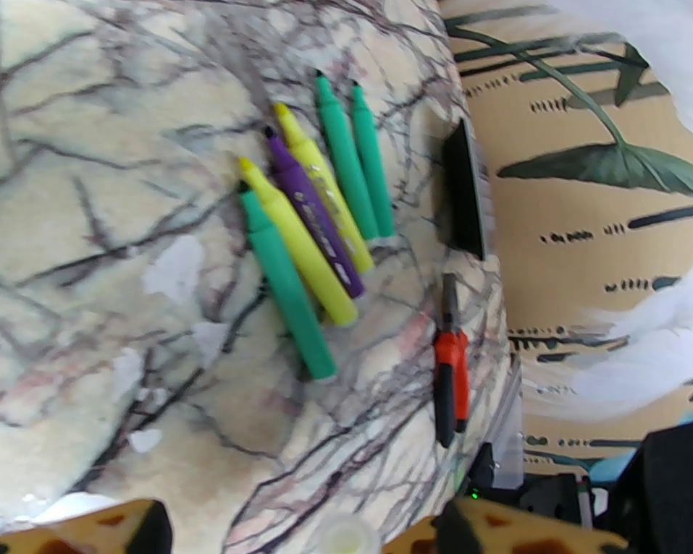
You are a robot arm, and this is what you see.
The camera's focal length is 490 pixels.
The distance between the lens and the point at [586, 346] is 68.6 centimetres.
